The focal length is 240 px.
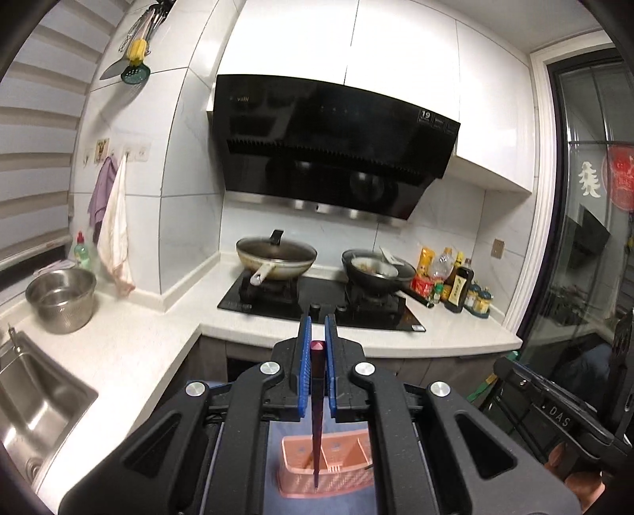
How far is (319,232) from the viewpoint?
1.206m

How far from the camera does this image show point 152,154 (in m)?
0.530

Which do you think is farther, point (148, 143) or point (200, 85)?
point (200, 85)

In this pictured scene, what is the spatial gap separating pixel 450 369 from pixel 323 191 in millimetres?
919

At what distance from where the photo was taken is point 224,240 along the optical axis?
3.917ft

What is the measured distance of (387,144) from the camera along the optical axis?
30.22 inches

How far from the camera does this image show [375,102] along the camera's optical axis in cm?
67.9

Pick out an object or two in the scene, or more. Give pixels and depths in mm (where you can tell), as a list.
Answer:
- lidded pan (276, 258): 856 mm
- dark wok (375, 267)

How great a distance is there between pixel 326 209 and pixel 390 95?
58.7cm

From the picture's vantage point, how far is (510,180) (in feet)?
2.539

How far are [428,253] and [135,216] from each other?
1.316 m

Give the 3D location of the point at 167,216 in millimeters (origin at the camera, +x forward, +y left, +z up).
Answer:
(627, 449, 122)

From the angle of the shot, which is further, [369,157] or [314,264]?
[314,264]

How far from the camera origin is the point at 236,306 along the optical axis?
0.784m

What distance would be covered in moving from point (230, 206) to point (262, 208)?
0.165 m

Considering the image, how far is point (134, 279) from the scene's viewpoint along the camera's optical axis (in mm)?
620

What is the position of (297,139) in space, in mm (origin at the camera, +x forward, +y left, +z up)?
(775, 68, 407)

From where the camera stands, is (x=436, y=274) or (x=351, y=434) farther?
(x=436, y=274)
